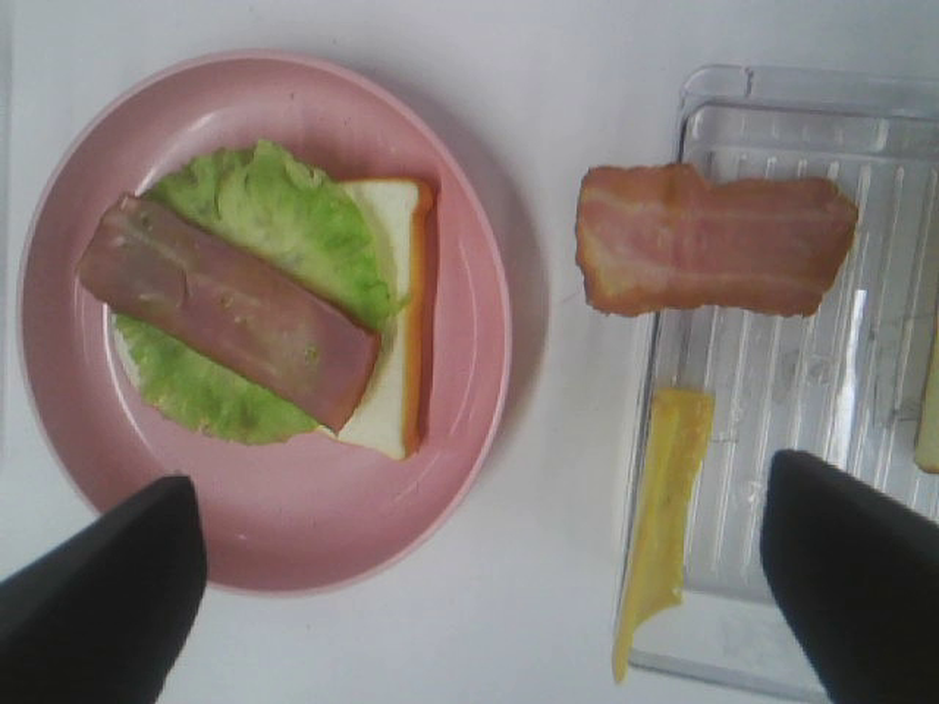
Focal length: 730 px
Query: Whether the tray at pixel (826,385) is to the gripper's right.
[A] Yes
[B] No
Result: A
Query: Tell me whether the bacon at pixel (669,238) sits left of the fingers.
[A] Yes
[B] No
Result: B
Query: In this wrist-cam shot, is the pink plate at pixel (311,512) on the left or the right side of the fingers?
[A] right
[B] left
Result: B
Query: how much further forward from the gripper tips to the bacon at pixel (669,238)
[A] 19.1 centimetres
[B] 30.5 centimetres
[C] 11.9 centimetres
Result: C
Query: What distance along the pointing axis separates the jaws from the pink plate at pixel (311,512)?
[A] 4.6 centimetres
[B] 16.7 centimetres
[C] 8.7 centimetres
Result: B
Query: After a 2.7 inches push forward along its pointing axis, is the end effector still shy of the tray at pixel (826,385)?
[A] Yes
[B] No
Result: A
